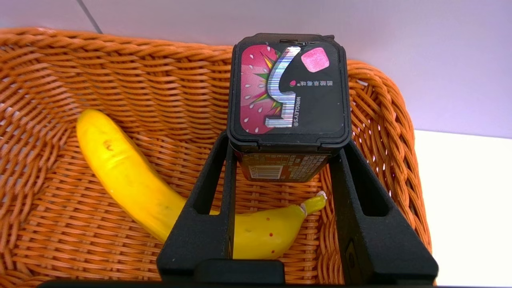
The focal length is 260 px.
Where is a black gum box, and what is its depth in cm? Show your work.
Position in the image: (289, 114)
Endpoints: (229, 106), (349, 109)
Apparent size = √((349 − 229)² + (109 − 106)²) = 120 px
Physical size ≈ 4.0 cm
Depth = focal length × physical size / apparent size = 260 × 4.0 / 120 = 8.7 cm
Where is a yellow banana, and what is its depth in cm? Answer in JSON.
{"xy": [267, 228], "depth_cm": 17.5}
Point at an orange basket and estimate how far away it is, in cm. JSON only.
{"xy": [153, 81], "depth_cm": 20.0}
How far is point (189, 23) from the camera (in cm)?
18.0
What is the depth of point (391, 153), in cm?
15.2
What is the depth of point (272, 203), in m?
0.215
